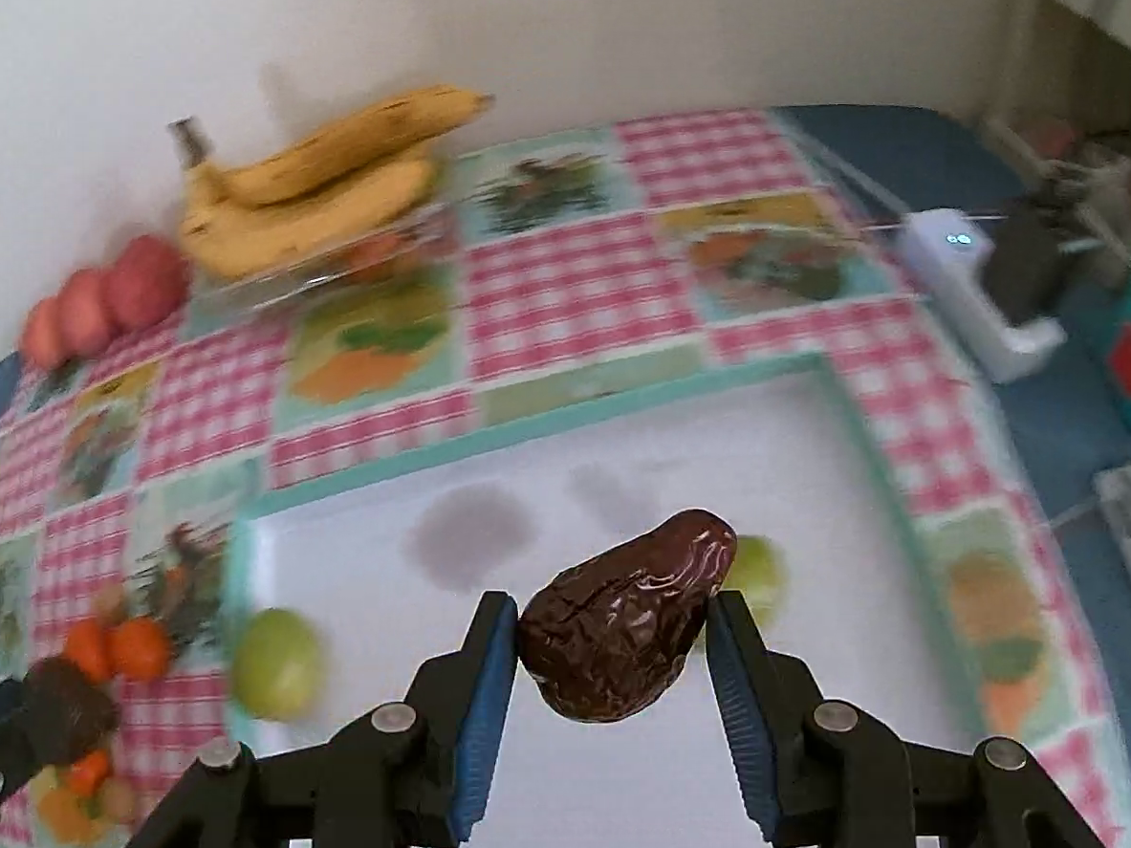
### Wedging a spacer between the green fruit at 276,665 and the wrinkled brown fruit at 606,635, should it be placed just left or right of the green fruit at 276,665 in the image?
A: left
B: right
B

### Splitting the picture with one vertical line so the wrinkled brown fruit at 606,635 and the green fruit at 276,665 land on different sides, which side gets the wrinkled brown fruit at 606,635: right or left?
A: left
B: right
B

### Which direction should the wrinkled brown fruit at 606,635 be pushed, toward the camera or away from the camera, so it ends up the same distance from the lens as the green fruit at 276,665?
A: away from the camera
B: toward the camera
A

